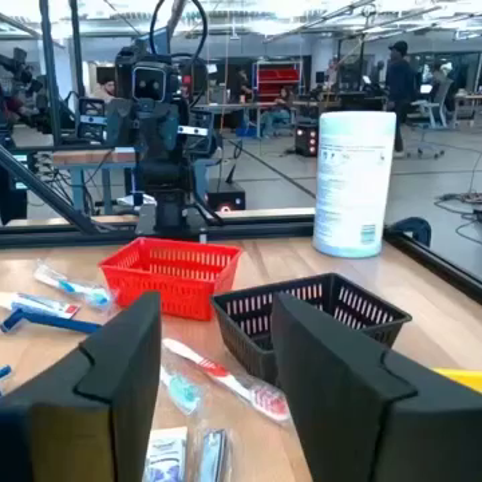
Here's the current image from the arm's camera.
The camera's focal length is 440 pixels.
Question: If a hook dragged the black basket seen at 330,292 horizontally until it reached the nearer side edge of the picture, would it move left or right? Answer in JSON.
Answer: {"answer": "right"}

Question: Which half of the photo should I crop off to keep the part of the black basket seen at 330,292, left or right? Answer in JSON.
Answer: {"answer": "left"}

